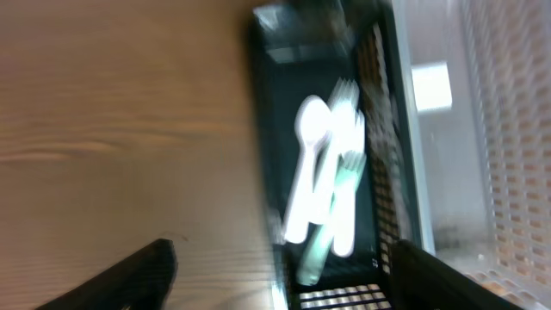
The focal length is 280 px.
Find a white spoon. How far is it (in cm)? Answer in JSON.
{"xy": [312, 120], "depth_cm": 30.9}
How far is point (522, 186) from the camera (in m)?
0.27
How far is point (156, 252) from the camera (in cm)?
8.6
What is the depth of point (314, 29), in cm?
27.9
